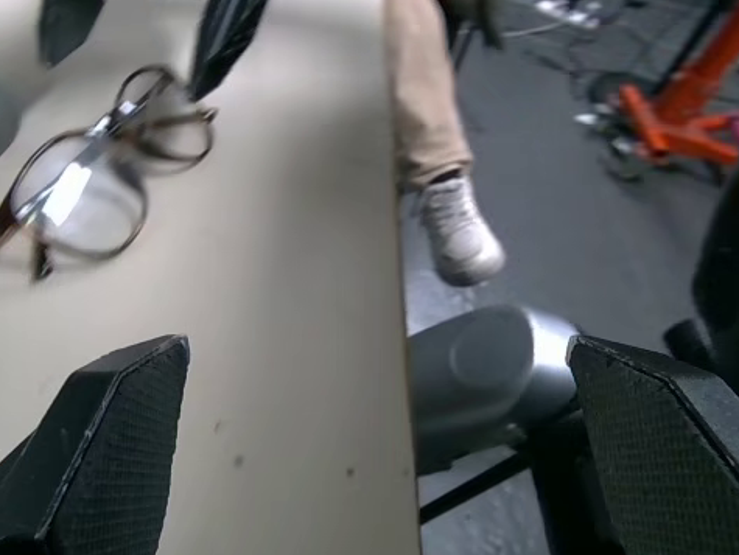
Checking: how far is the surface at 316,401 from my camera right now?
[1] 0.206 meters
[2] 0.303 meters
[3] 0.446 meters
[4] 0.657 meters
[1]
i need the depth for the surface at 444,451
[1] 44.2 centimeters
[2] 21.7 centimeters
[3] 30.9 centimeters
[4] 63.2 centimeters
[1]
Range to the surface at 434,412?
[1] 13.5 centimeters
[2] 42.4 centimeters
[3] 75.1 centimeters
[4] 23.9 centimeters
[2]
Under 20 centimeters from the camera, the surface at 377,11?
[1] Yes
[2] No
[2]
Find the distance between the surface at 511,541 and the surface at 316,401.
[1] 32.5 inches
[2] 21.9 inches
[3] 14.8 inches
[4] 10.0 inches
[1]
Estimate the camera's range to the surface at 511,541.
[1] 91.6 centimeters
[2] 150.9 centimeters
[1]
